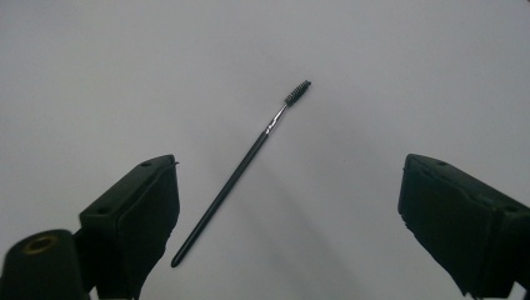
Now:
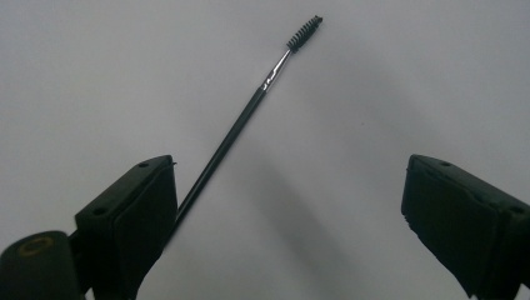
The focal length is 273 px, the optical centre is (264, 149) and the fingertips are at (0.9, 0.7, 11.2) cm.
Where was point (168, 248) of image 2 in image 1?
[172, 273]
